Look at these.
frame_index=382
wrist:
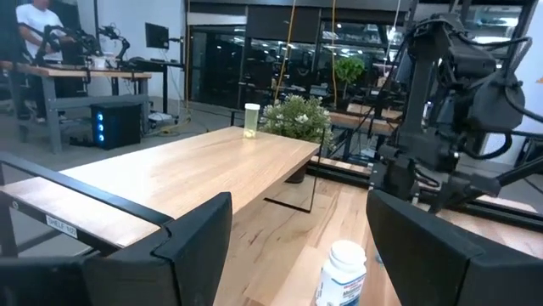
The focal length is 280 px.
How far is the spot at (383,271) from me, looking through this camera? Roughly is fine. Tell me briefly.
0.4 m from the camera.
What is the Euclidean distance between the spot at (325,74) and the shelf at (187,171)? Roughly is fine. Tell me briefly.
Around 4.0 m.
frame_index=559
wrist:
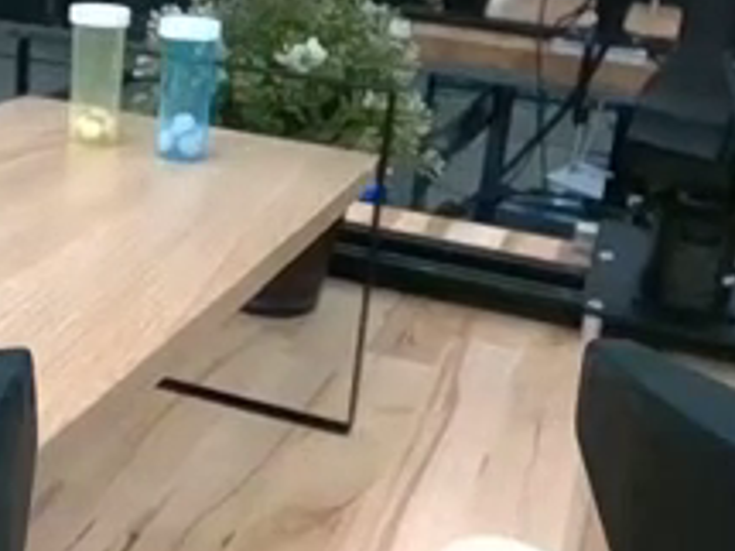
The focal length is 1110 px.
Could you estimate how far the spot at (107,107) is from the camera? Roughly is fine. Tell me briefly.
About 0.5 m from the camera.
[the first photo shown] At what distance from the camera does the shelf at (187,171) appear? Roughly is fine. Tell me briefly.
Close to 0.3 m.
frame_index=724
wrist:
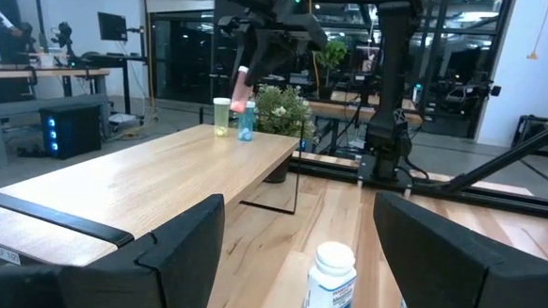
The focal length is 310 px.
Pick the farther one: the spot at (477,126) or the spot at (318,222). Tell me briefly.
Probably the spot at (477,126).
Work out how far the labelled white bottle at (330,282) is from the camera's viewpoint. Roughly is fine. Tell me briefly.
Approximately 0.3 m.
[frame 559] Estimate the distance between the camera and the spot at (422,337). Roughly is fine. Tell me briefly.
0.7 m.
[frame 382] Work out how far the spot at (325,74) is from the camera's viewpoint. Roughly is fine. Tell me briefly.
About 4.1 m from the camera.
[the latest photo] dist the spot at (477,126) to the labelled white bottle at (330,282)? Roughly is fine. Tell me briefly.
Best guess: 5.2 m.
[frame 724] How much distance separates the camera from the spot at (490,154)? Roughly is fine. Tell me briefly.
About 4.0 m from the camera.
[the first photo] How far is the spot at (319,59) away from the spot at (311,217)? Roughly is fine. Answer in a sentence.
The distance is about 3.9 m.
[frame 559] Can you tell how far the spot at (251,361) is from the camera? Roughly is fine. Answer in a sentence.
The spot at (251,361) sits about 0.7 m away.
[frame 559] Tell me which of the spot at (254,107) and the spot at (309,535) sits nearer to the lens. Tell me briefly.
Looks like the spot at (309,535).
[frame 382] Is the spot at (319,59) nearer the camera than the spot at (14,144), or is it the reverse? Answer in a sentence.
The spot at (14,144) is nearer.
